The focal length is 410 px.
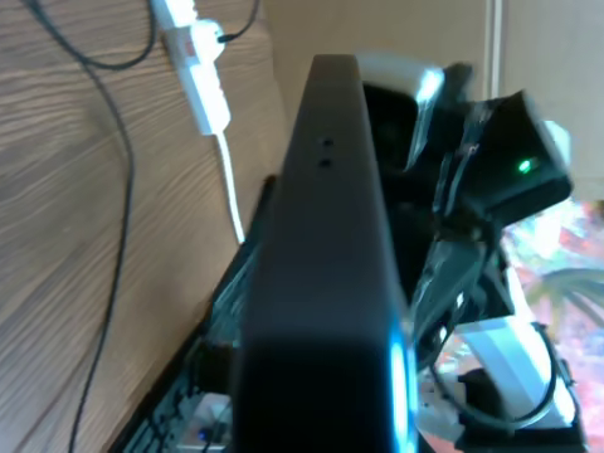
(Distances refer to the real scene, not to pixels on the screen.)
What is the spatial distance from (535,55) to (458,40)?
14.1 cm

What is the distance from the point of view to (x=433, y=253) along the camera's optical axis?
0.178 m

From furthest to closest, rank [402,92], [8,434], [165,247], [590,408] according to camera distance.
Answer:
[590,408] → [165,247] → [8,434] → [402,92]

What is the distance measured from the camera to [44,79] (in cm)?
37.7

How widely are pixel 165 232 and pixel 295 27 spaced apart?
540 millimetres

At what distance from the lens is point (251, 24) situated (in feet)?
2.521

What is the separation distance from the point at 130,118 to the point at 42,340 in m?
0.253

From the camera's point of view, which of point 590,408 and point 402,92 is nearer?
point 402,92

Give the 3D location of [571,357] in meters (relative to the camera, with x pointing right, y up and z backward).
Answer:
(0.717, -0.349, -1.053)

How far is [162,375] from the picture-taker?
521mm

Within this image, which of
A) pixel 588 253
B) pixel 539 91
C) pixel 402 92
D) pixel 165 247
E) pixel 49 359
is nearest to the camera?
pixel 402 92

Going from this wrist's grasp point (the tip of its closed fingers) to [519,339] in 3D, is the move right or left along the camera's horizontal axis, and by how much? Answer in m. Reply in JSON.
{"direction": "right", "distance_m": 0.172}

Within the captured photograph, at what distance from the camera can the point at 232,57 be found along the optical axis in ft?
2.304

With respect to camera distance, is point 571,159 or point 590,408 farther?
point 590,408

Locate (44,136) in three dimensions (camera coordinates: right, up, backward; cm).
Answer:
(-23.4, 8.2, -37.6)

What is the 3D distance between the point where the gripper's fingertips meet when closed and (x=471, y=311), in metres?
0.242

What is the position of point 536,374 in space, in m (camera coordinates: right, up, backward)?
(0.204, -0.129, -0.346)

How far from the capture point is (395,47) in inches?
31.37

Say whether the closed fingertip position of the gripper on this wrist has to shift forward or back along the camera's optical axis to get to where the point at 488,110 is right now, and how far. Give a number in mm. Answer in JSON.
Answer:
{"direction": "forward", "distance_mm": 142}

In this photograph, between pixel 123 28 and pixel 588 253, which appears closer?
pixel 123 28

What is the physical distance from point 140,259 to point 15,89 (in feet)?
0.700

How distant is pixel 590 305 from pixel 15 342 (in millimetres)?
1125

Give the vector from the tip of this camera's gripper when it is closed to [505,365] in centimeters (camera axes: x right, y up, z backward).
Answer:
(17.3, -8.6, -25.0)

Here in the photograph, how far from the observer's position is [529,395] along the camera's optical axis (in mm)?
364

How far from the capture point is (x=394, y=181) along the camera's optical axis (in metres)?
0.230

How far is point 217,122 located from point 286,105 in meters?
0.344

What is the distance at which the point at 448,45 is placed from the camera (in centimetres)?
76.8
